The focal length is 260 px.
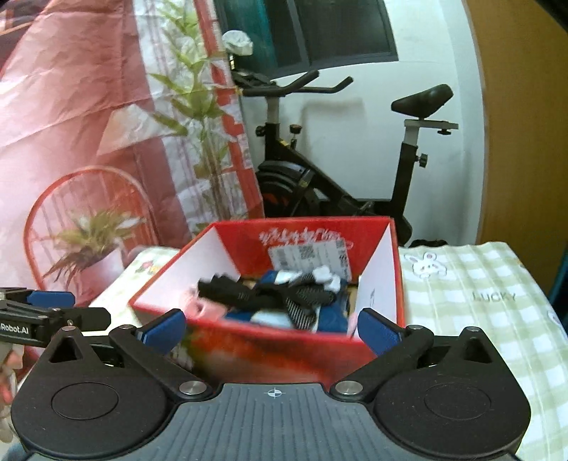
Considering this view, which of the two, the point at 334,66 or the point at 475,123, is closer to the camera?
the point at 475,123

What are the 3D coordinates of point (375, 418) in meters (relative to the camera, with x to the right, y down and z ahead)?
(0.022, 0.037, 0.045)

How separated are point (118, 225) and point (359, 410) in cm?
77.5

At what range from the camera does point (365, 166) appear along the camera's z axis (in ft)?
3.96

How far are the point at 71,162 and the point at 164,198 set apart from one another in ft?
1.09

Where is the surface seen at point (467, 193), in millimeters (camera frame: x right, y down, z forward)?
(833, -231, 888)

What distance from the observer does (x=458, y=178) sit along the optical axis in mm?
978

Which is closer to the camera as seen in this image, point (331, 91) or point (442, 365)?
point (442, 365)

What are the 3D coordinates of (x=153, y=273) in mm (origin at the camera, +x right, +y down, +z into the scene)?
(-296, 63, 613)

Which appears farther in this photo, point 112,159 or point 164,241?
point 164,241

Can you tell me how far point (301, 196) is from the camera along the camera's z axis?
44.97 inches

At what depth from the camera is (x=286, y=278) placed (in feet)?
1.37

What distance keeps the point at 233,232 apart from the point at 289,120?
3.554 ft

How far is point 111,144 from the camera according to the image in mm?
599

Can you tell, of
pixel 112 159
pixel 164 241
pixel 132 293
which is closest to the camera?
pixel 132 293

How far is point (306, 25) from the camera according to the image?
1.06m

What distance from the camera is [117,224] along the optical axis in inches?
26.02

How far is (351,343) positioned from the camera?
18.9 cm

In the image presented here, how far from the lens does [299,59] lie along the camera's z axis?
119.5 cm

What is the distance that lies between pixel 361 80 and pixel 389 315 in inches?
46.92

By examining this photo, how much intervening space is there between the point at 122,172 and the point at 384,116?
1.10m

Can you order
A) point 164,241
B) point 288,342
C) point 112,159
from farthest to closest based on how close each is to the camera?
point 164,241 > point 112,159 > point 288,342

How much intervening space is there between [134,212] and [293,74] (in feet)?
3.69
